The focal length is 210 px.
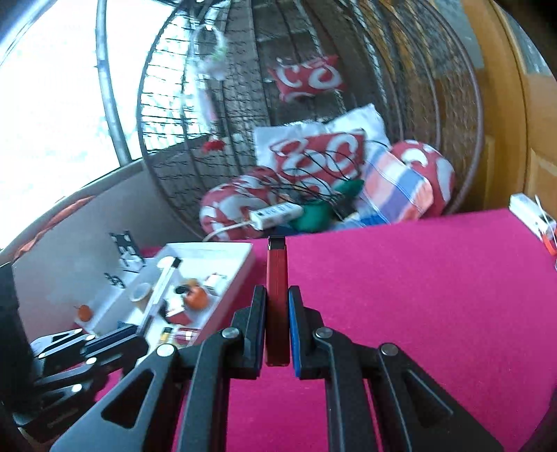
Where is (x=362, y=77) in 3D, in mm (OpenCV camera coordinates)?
(382, -698, 700)

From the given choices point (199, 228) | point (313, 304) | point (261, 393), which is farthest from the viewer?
point (199, 228)

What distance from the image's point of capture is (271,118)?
0.905 meters

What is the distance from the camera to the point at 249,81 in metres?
0.787

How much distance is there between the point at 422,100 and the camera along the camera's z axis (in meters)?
0.499

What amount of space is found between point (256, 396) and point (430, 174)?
19.18 inches

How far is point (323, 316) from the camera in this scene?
0.902 feet

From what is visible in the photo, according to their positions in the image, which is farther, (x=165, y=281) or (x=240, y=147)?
(x=240, y=147)

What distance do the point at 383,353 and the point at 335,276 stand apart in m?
0.278

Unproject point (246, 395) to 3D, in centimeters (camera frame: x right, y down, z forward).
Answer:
(-3.5, 19.0, 20.0)

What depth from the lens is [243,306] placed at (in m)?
0.332

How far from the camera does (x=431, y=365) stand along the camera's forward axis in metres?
0.160

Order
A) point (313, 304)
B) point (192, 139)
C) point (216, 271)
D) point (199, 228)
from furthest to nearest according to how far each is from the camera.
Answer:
point (192, 139)
point (199, 228)
point (216, 271)
point (313, 304)

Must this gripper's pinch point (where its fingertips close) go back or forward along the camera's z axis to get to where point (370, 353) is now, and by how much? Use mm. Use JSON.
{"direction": "back", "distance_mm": 59}

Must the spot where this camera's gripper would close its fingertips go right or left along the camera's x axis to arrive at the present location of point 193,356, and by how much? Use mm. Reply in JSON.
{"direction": "left", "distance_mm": 33}

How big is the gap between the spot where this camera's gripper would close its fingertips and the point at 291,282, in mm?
226

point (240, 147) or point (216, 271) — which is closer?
point (216, 271)

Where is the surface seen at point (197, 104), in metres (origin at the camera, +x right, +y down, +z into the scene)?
(-0.243, -0.402, 0.540)

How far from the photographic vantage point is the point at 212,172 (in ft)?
2.521

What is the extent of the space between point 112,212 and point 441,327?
840 millimetres

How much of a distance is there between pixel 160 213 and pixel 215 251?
458 mm

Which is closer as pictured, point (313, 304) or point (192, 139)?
point (313, 304)

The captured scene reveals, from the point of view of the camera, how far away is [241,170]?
2.830 ft

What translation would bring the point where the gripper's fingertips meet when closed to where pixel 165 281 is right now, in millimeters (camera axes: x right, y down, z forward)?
(-83, -2, 12)

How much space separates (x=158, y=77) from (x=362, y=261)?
2.606ft

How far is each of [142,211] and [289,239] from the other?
1.853ft

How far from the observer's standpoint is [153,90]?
496 mm
